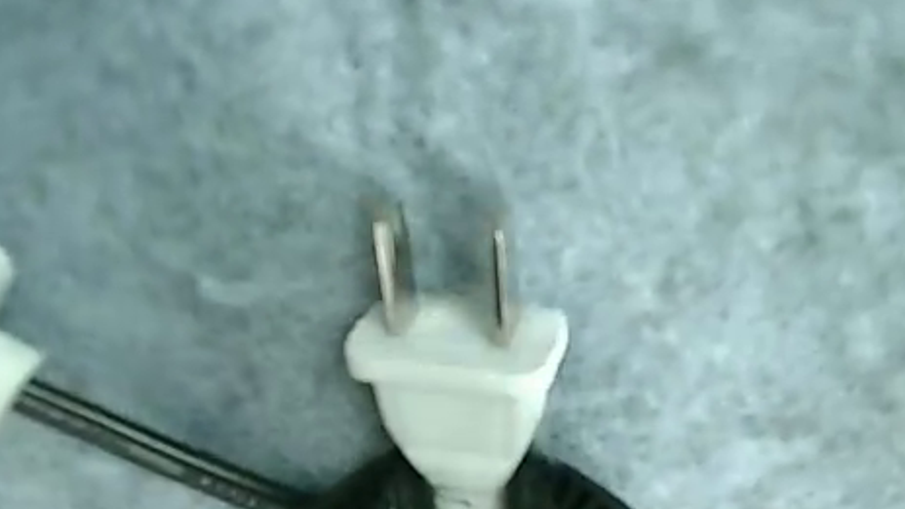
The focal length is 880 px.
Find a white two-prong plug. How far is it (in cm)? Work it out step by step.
Location: (457, 377)
Endpoints: (350, 374), (540, 421)
Size in the image = √((540 − 350)² + (421 − 374)²) = 196 px
True size ≈ 2.2 cm
Distance from the camera = focal length × true size ÷ size in the image = 880 × 2.2 ÷ 196 = 9.9 cm
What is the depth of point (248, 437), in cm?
11.3
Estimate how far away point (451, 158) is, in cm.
9.8
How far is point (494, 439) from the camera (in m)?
0.100
